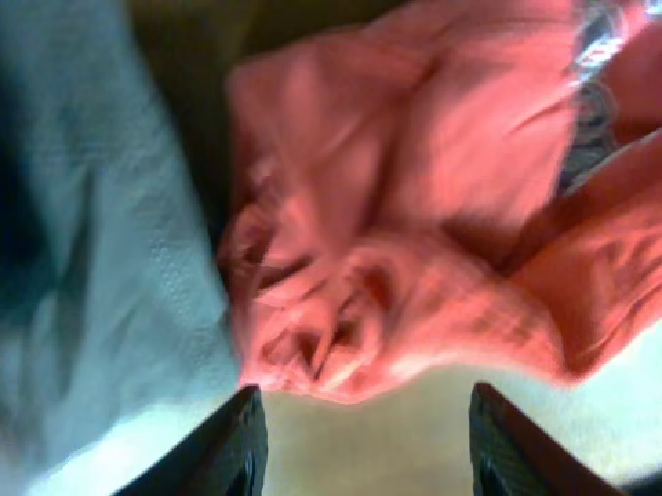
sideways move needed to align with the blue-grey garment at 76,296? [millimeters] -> left by 89 mm
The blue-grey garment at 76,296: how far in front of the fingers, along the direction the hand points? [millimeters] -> 44 mm
